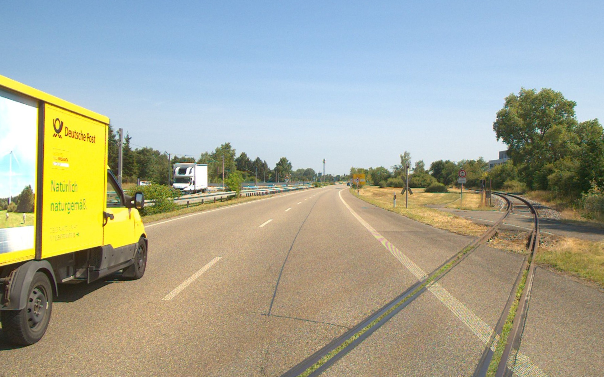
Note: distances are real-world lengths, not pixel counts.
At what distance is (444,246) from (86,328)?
8.82 meters

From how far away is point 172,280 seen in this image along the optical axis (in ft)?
27.3

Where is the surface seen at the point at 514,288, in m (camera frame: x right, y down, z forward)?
(2.96, 1.33, 7.99)

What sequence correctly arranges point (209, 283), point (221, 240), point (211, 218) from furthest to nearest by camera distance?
point (211, 218)
point (221, 240)
point (209, 283)

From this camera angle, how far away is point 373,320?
6.25 metres

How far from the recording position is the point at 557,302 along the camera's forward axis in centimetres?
703

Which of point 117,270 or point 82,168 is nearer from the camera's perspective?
point 82,168

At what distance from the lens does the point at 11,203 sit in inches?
190

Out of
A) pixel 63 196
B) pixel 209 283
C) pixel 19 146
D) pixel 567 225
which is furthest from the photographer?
pixel 567 225

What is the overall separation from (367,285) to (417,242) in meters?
5.87

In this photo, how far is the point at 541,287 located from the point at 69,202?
623 cm

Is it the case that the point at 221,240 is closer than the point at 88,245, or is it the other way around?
the point at 88,245

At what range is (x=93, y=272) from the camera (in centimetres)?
707

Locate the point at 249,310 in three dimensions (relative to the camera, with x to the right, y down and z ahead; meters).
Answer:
(-0.59, 1.32, 6.58)

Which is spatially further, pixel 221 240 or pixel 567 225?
pixel 567 225

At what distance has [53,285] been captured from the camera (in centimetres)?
619

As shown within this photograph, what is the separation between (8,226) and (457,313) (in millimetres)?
4571

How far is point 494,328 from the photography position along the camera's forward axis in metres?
5.88

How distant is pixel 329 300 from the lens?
7.02 m

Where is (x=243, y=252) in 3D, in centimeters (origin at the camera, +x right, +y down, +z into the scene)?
(-117, 123, 1161)

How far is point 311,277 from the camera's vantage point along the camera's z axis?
28.3 feet

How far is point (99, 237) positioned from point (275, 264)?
375 cm

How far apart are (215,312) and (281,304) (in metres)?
0.78
